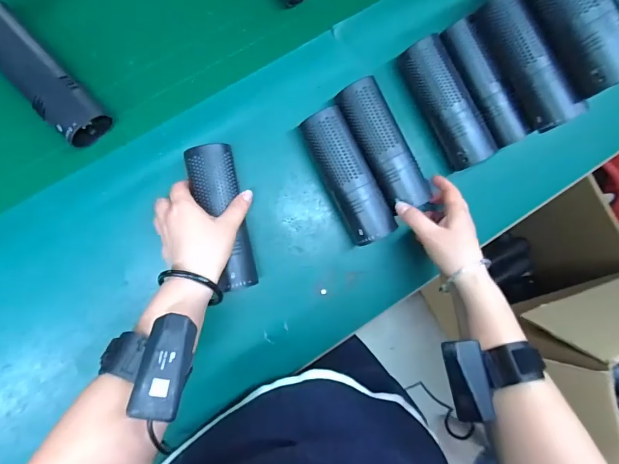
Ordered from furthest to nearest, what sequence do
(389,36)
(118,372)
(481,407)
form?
(389,36) > (481,407) > (118,372)

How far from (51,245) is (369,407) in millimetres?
409

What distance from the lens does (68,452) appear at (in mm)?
269

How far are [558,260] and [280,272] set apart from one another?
1.01 m

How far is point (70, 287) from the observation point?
46.5 centimetres

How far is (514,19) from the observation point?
435 mm

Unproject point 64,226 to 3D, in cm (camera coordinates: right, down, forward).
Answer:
(-29.2, -0.6, 46.5)

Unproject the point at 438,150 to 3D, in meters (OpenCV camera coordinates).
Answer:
(0.167, -0.105, 0.504)

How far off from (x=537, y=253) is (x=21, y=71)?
4.259 ft

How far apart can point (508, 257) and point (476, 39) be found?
3.200 ft

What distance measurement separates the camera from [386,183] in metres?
0.46

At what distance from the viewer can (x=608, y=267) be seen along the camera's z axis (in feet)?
3.33

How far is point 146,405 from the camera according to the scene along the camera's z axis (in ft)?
0.87

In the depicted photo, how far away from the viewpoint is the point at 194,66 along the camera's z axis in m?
0.50

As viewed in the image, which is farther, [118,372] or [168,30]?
[168,30]

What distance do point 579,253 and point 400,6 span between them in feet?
2.99

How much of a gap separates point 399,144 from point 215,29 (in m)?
0.28

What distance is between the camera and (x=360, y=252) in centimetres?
50.1

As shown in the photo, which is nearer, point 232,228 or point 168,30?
point 232,228

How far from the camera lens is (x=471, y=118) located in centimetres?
47.0

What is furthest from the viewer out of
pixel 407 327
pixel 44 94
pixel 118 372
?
pixel 407 327

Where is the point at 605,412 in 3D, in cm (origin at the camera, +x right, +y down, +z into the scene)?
(43.0, 26.2, 56.8)

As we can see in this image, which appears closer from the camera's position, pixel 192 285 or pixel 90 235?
pixel 192 285
